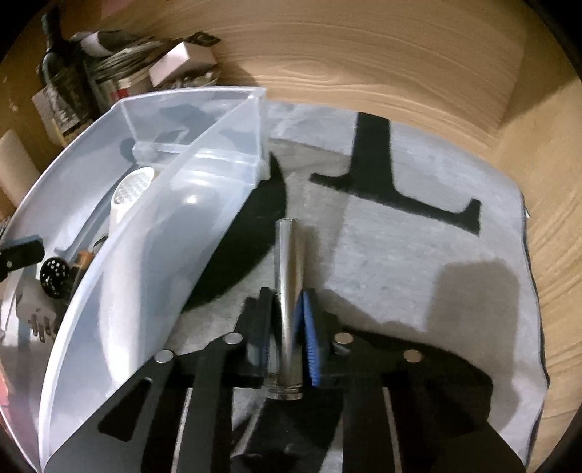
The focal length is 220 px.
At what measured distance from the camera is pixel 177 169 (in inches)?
3.21

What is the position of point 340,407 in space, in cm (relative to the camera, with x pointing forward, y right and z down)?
(9.1, 2.8, 8.6)

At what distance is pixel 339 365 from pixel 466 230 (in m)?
0.172

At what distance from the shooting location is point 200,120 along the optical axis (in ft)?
0.487

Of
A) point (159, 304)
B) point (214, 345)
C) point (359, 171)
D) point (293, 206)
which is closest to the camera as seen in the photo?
point (214, 345)

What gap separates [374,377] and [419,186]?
7.06 inches

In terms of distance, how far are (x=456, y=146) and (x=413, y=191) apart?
115 millimetres

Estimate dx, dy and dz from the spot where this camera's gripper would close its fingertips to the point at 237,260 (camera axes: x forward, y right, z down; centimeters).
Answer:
(1.0, -3.1, -2.5)

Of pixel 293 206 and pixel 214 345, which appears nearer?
pixel 214 345

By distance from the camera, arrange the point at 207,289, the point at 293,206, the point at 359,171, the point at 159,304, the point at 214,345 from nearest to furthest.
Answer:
the point at 214,345 < the point at 159,304 < the point at 207,289 < the point at 293,206 < the point at 359,171

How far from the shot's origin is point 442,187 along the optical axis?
177mm

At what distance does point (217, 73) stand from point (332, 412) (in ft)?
1.239

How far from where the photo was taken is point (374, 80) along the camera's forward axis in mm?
225

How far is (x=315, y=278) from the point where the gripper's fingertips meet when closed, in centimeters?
2.2

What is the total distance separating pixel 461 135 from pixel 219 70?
368mm

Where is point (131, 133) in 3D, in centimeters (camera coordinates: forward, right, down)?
(17.5, -16.1, -11.4)

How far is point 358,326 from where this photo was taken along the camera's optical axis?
11.6 centimetres

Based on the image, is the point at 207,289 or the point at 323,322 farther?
the point at 207,289

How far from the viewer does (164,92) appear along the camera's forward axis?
5.19 inches

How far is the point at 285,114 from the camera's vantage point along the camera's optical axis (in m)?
0.235

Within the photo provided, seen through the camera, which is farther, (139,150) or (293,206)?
(139,150)

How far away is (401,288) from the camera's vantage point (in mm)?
128

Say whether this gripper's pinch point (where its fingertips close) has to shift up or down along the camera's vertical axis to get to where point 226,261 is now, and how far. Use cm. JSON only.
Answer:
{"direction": "up", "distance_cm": 2.4}

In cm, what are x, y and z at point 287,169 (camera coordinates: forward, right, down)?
(18.5, 0.2, -6.2)

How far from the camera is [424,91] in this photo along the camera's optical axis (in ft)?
0.676

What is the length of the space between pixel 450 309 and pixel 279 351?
0.380 ft

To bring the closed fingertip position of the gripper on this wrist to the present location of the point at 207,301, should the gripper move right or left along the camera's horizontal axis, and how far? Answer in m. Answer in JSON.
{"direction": "left", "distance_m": 0.047}
